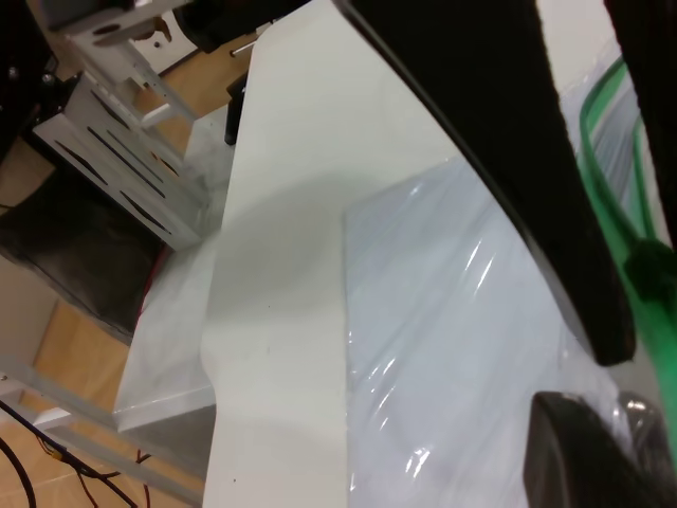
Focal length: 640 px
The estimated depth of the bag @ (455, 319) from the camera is 322 mm.
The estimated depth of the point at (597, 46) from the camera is 371 mm.
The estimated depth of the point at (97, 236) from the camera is 1091 mm.
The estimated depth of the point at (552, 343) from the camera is 283 mm.
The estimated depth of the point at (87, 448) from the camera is 976 mm.
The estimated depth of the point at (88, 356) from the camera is 1921 mm.
